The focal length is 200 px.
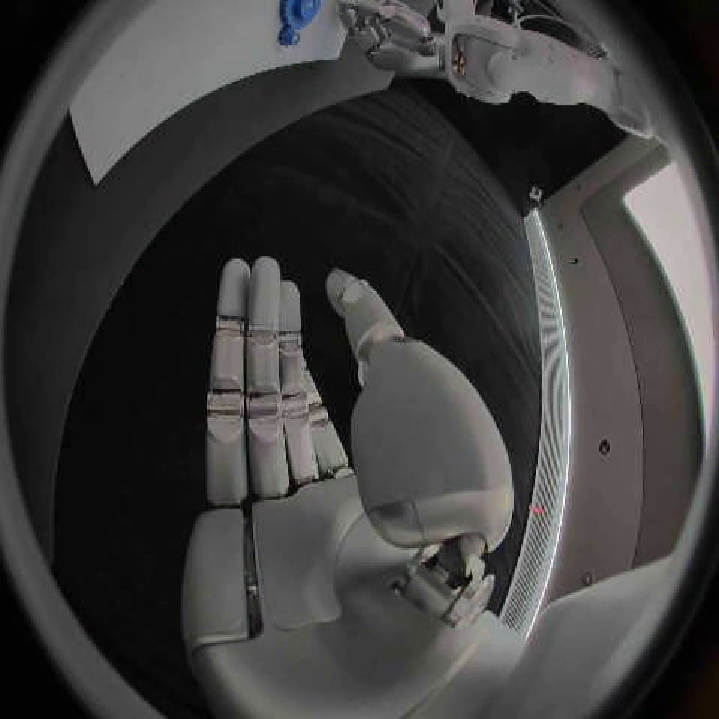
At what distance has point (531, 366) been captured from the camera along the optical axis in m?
1.154

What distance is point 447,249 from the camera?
3.099 feet

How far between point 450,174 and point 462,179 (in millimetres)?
180

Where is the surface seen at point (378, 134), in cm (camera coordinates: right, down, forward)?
(15.3, -112.5, 95.4)

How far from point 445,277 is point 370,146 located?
0.733 metres

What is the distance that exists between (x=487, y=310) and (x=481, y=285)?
13.0cm

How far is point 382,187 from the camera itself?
84.8cm

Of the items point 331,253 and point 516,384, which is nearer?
point 331,253

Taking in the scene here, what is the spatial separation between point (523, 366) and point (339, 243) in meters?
1.326

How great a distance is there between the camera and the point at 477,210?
1.243 m

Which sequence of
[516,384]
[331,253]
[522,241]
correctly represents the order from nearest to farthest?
[331,253], [516,384], [522,241]

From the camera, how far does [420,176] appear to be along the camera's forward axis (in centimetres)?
101.6

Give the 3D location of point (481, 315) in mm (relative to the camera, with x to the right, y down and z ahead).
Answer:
(692, -195, 959)

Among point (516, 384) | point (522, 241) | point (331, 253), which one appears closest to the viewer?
point (331, 253)

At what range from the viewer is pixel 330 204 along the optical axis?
70.3cm

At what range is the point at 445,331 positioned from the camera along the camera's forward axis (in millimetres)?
811

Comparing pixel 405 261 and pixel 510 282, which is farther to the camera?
pixel 510 282

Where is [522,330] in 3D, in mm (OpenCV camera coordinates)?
(1233, -176, 1175)

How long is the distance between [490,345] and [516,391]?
330 millimetres

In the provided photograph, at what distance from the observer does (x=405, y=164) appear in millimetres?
982

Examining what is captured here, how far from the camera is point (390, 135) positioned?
39.53 inches

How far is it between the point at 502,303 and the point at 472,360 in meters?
0.575
